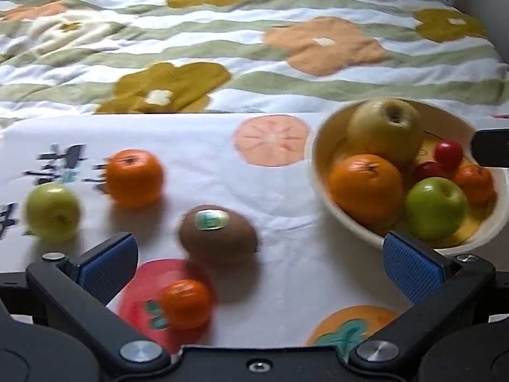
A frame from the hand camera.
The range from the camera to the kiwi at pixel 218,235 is 29.1 cm.
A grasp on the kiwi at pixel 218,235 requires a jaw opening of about 6.1 cm.
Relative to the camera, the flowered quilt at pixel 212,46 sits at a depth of 91.4 cm.
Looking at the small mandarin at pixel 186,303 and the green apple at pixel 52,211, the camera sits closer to the small mandarin.
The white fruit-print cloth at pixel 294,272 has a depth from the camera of 30.3 cm.
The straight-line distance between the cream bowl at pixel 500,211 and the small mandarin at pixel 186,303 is 27.1 cm.
